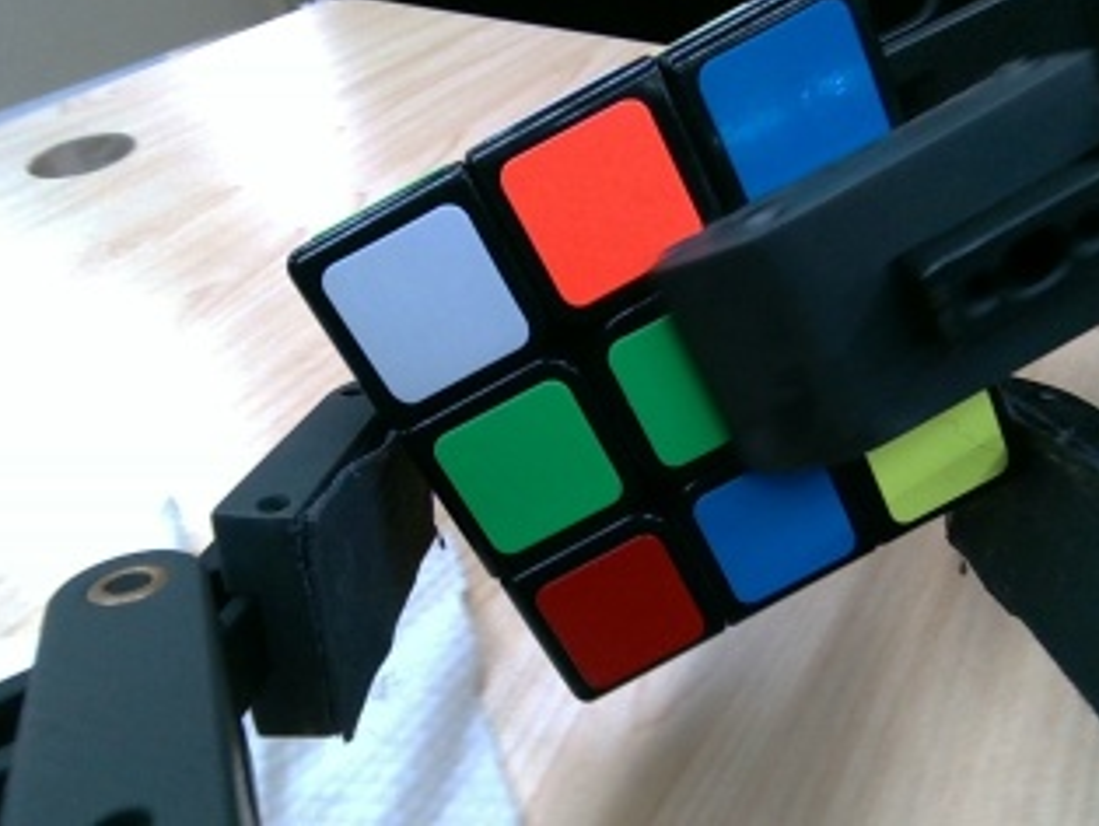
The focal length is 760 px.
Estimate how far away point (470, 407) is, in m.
0.079
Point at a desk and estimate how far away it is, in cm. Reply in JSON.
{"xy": [103, 337], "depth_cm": 26.4}
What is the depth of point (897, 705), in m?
0.157
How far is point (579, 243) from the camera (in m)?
0.075
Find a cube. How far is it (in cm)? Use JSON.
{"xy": [575, 442], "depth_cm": 8.1}
